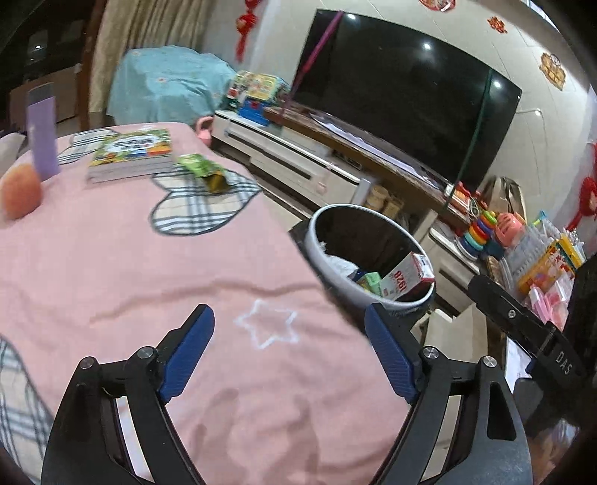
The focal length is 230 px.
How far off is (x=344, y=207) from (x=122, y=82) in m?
2.16

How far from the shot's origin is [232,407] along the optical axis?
0.14 meters

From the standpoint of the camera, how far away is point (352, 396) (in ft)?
0.57

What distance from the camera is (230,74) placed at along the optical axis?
133.5cm

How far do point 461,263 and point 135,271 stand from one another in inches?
45.57

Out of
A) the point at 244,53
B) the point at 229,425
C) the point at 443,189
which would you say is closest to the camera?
the point at 229,425

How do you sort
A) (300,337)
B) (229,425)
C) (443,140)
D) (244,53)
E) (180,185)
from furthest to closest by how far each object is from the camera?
(244,53)
(443,140)
(180,185)
(300,337)
(229,425)

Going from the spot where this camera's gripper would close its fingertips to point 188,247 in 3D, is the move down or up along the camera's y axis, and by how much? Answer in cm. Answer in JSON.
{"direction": "up", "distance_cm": 3.2}

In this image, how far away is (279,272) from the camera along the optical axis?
0.26 m

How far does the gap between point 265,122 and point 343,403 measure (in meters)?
1.49

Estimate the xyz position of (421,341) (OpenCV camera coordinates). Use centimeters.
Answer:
(56.5, 40.4, 78.9)

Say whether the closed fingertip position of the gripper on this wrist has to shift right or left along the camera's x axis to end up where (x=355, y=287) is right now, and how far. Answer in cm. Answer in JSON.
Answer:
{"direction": "right", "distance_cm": 7.3}

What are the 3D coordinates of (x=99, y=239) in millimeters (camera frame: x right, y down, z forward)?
(-233, -7, 216)

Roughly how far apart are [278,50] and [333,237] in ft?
5.72

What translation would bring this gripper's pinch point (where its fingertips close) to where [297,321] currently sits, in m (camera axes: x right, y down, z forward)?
(0.010, 0.040, 0.089)

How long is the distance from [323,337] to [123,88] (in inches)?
87.14

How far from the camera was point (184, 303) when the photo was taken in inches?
7.88

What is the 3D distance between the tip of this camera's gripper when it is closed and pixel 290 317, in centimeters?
9.8

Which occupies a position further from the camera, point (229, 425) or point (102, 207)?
point (102, 207)

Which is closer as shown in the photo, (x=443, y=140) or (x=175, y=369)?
(x=175, y=369)

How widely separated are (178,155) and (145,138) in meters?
0.10

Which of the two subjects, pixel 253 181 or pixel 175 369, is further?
pixel 253 181

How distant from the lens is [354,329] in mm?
231

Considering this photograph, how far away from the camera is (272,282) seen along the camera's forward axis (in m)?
0.25

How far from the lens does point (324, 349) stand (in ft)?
0.67

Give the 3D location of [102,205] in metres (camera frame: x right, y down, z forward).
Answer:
(-0.274, -0.059, 0.256)

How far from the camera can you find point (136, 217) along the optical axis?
26.2 centimetres
